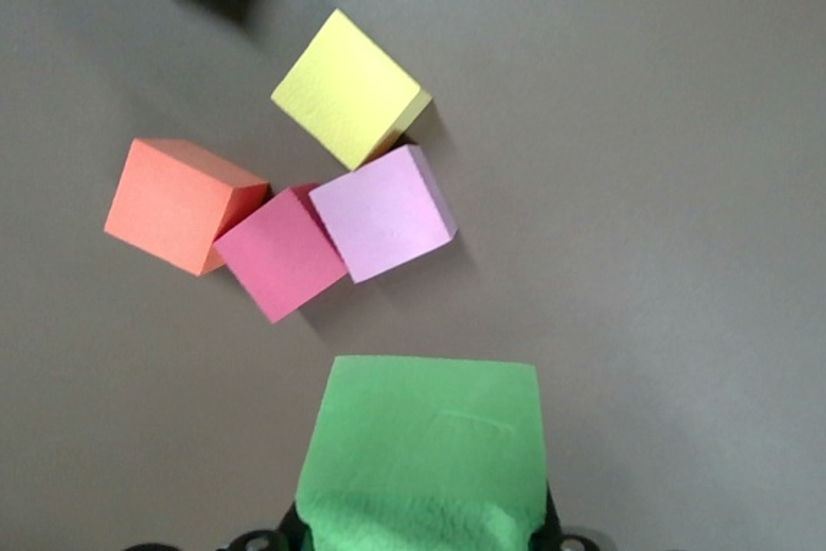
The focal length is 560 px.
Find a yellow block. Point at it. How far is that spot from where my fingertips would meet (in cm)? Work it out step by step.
Where the fingertips would meet: at (429, 514), depth ~ 16.4 cm
Yellow block: at (349, 88), depth ~ 30.0 cm
Ahead = object depth - fingertip depth = 30.0 - 16.4 = 13.6 cm
Right of the fingertips ~ -5.2 cm
Down from the fingertips ~ -17.8 cm
Straight-line distance = sqrt(ahead**2 + right**2 + down**2) = sqrt(13.6**2 + (-5.2)**2 + (-17.8)**2) = 23.0 cm
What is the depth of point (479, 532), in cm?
12.0
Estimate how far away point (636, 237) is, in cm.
37.7
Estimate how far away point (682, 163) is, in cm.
36.3
